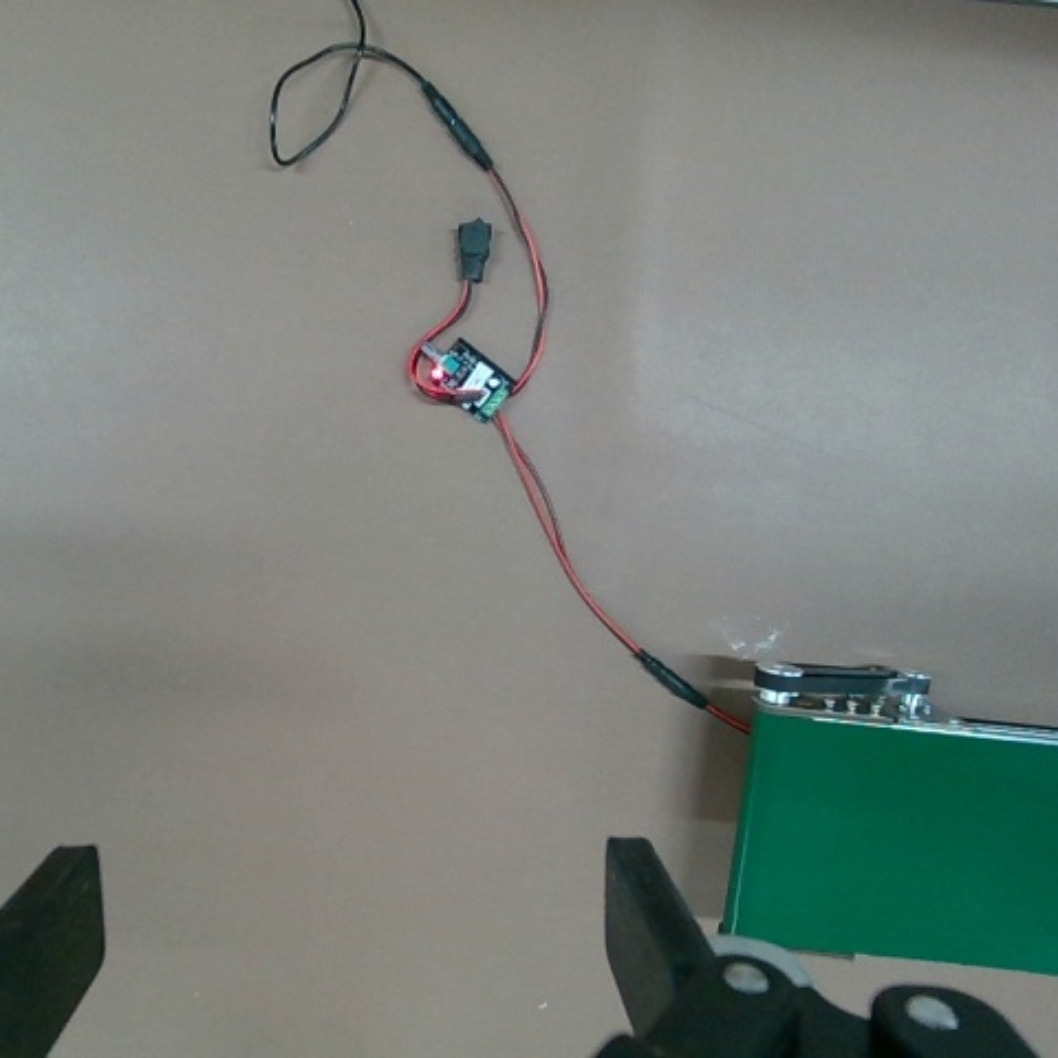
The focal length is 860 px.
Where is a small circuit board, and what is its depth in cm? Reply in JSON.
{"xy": [466, 373], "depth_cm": 55.9}
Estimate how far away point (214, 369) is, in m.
0.57
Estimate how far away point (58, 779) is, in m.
0.60
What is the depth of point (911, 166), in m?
0.55
